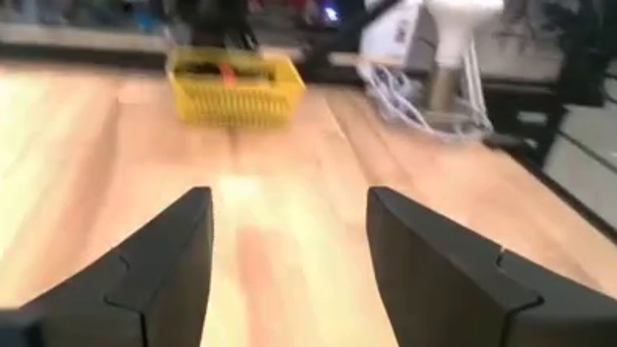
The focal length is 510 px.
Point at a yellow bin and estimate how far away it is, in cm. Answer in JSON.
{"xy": [246, 102], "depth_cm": 57.8}
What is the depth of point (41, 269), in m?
0.339
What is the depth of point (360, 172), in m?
0.519
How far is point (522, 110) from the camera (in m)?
0.794
